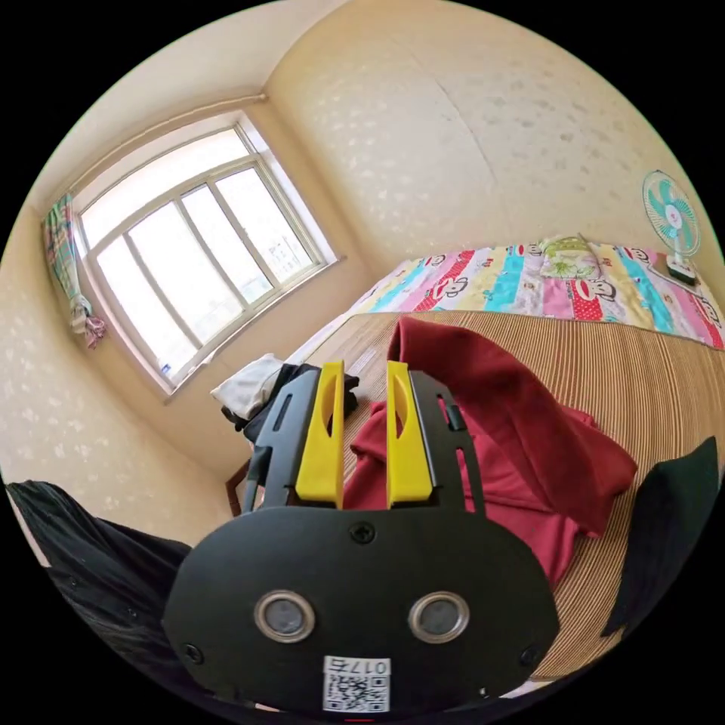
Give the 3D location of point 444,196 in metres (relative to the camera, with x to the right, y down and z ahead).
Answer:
(0.634, -1.326, 1.261)

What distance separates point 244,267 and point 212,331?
0.711 metres

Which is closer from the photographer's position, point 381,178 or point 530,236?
point 530,236

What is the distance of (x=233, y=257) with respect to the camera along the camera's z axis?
1.722 metres

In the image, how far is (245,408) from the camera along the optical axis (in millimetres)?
963

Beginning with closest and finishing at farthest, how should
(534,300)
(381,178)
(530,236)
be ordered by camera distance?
(534,300)
(530,236)
(381,178)

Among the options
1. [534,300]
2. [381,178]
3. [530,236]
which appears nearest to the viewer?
[534,300]

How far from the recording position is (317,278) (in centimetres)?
207.5

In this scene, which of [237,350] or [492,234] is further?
[237,350]

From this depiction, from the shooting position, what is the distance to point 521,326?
0.674 metres

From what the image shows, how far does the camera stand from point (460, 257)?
4.690ft

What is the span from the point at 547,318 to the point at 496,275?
0.524 meters

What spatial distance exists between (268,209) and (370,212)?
1.101 meters

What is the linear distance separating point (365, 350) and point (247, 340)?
133.5cm

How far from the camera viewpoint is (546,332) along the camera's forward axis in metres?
0.587

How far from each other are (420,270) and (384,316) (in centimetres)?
65.9

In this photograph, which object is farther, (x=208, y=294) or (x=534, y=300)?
(x=208, y=294)

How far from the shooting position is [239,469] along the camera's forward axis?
199.1 centimetres

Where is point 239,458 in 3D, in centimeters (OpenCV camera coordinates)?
(-133.5, 96.7, 197.0)

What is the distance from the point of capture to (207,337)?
1.749 metres

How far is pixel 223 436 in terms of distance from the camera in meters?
1.841

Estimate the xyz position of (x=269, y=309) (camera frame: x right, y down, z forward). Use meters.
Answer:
(-0.891, -0.563, 1.881)

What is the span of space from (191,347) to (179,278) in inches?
26.70
